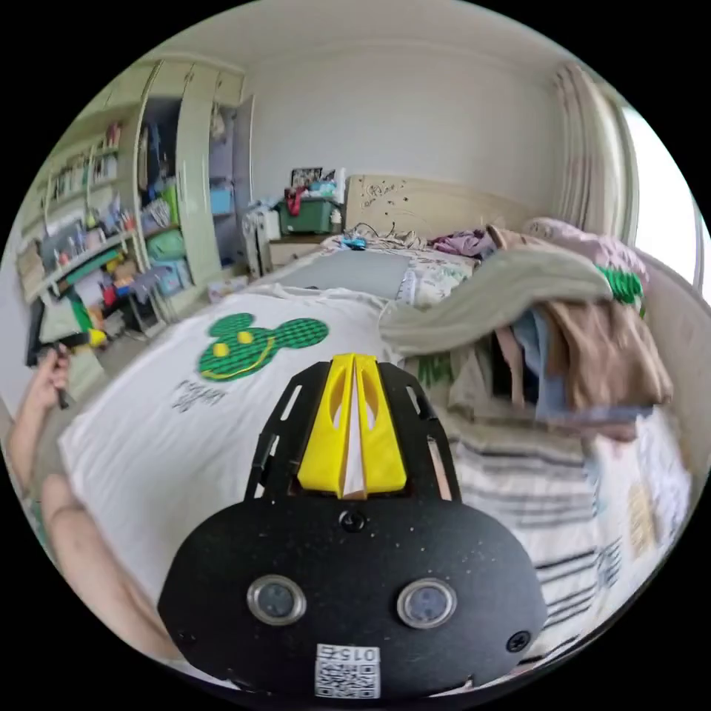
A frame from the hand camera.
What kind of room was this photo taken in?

It was taken in a bedroom.

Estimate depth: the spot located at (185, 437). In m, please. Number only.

0.252

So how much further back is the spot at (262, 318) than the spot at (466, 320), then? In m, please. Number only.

0.212

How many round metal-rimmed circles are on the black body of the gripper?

There are two round metal-rimmed circles on it.

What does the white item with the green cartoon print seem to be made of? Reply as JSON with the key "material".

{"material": "fabric"}

